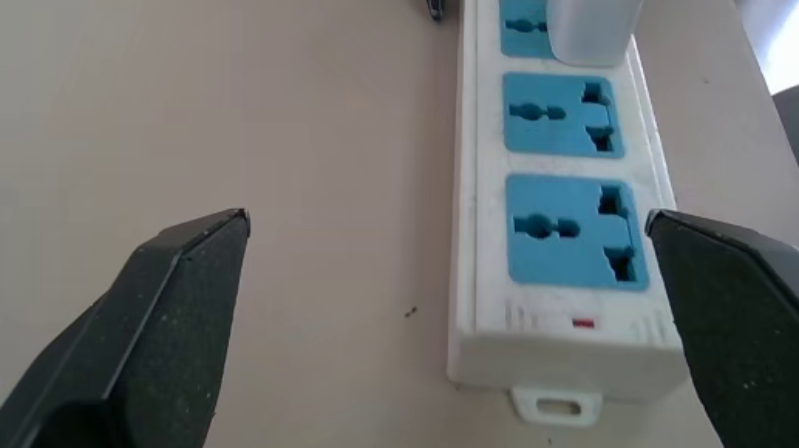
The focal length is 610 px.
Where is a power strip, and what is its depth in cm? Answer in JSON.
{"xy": [560, 322], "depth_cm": 13.7}
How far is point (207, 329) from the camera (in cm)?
8.2
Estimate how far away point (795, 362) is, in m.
0.066
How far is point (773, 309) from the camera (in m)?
0.070
